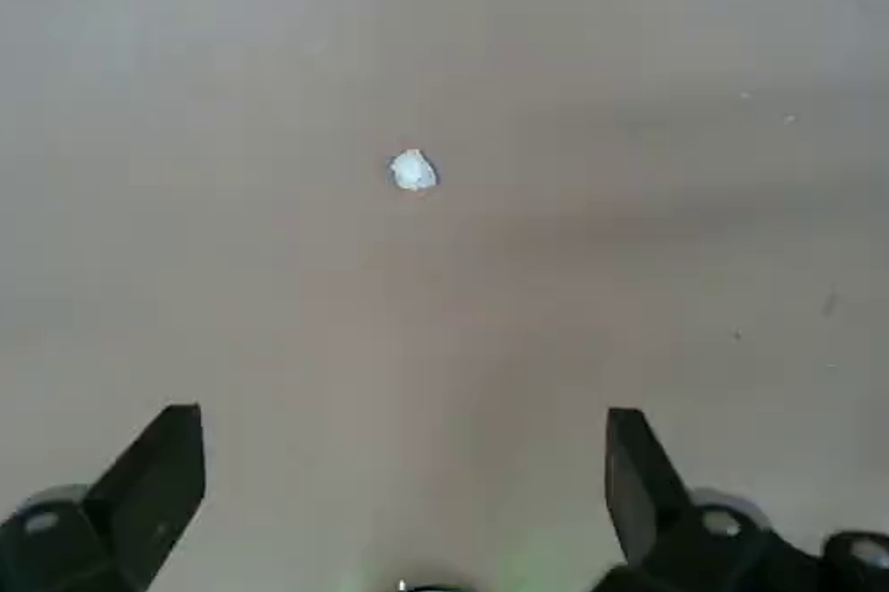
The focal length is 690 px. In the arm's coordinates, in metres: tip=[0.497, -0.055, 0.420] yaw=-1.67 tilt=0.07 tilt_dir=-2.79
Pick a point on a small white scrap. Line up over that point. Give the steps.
Small white scrap: pixel (413, 175)
Going straight down, the gripper lands at: (428, 160)
Gap right in the image ≈ -0.013 m
Gap up in the image ≈ -0.012 m
Image right, in the arm's axes = (cos(yaw), sin(yaw)) = (cos(-1.67), sin(-1.67)) = (-0.099, -0.995)
Image up, in the arm's axes = (-sin(yaw), cos(yaw)) = (0.995, -0.099)
Move = gap right * image right + gap up * image up = -0.013 * (-0.099, -0.995) + (-0.012) * (0.995, -0.099) = (-0.011, 0.014) m
Goal = tip + move = (0.497, -0.055) + (-0.011, 0.014) = (0.486, -0.041) m
Length of the move = sqrt((-0.011)^2 + 0.014^2) = 0.018 m
Lined up before the move (within 0.02 m)? 0.018 < 0.02, so yes
